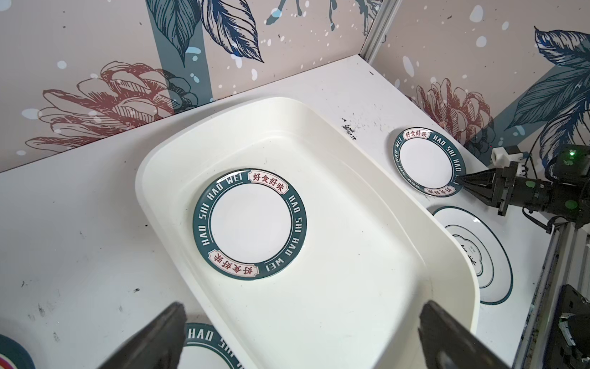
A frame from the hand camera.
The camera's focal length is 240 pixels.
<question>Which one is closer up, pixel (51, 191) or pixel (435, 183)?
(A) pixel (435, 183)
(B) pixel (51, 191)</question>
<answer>(B) pixel (51, 191)</answer>
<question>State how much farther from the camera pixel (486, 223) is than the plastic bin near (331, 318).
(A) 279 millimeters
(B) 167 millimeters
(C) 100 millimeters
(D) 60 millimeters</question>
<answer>(B) 167 millimeters</answer>
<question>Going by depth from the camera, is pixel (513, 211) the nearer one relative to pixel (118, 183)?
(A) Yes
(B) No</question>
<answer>(B) No</answer>
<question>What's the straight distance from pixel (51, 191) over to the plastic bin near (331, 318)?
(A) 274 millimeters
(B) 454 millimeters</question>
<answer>(B) 454 millimeters</answer>
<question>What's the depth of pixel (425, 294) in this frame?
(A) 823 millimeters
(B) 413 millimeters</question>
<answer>(B) 413 millimeters</answer>
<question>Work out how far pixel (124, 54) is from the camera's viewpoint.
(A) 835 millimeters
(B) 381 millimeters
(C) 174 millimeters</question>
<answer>(B) 381 millimeters</answer>
